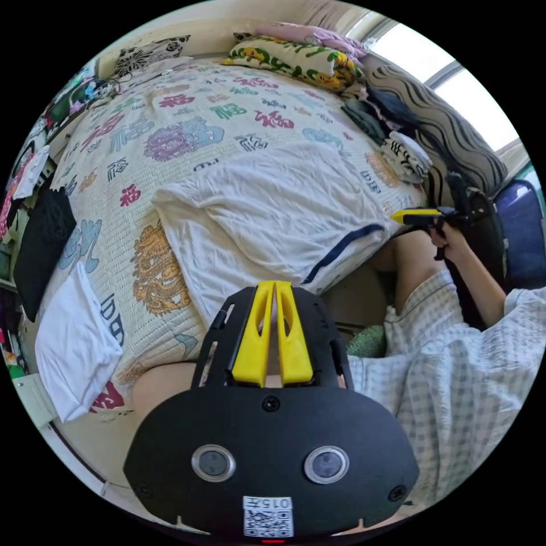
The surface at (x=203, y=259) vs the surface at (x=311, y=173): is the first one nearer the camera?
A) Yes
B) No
A
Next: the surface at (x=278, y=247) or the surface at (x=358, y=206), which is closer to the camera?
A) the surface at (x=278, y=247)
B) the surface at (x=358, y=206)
A
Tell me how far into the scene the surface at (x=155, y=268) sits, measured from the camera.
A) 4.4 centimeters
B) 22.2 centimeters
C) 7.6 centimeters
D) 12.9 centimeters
B
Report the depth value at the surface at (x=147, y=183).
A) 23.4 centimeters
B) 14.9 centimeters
A
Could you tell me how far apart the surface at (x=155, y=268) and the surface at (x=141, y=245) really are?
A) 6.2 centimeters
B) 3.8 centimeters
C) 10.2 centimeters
A
